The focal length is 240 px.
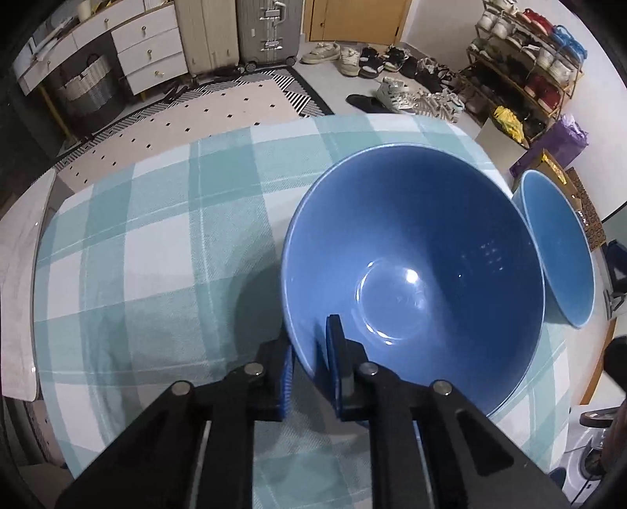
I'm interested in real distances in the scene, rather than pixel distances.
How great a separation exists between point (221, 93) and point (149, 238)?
1165mm

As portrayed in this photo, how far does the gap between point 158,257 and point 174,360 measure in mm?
91

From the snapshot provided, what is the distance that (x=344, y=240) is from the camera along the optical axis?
0.15 meters

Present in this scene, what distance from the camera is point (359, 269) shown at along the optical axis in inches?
6.71

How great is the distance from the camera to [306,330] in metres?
0.11

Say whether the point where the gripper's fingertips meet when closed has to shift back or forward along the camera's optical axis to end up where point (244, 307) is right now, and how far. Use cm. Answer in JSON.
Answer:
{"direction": "forward", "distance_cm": 4.6}

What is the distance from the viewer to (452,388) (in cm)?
6.2

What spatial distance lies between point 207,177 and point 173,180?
4.0 centimetres

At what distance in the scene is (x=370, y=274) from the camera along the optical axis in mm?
176

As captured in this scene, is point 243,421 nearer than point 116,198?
Yes

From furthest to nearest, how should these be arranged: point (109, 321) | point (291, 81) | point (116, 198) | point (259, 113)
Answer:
1. point (291, 81)
2. point (259, 113)
3. point (116, 198)
4. point (109, 321)

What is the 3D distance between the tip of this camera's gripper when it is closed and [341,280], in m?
0.04

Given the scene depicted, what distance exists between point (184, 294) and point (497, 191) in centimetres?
25.3

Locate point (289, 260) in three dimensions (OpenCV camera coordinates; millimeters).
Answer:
(-10, 0, 109)

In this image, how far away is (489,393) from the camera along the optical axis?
0.10 metres

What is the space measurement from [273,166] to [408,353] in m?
0.21

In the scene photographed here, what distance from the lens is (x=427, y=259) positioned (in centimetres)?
17.8

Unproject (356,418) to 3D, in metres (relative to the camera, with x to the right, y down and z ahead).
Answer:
(0.015, 0.053, 0.066)

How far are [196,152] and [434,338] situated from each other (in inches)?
11.68

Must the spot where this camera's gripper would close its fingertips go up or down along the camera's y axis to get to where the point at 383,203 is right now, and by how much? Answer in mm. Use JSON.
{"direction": "up", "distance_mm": 73}

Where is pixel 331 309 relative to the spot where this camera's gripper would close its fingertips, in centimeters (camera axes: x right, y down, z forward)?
(1.2, -0.4, 1.4)

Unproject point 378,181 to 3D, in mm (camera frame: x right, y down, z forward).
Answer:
(44, -51, 148)

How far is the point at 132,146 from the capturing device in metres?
0.80

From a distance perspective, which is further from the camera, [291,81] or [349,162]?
[291,81]

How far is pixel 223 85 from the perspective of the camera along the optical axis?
980mm

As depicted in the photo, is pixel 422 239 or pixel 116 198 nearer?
pixel 422 239

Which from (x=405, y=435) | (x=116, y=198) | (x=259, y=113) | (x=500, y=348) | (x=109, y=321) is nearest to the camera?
(x=405, y=435)
